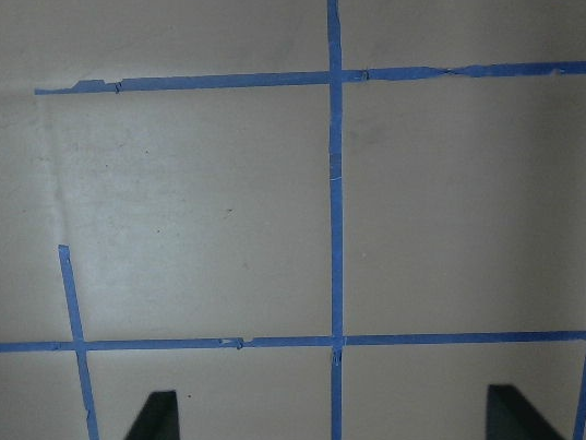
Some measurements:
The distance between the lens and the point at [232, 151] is 43.2 cm.
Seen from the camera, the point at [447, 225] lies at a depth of 44.6 cm.
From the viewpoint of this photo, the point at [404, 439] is 51.0 cm away.
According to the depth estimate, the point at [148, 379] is 49.6 cm from the camera.
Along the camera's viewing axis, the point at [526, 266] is 45.6 cm out.
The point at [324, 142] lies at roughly 42.8 cm from the camera.
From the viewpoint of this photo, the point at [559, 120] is 41.9 cm away.
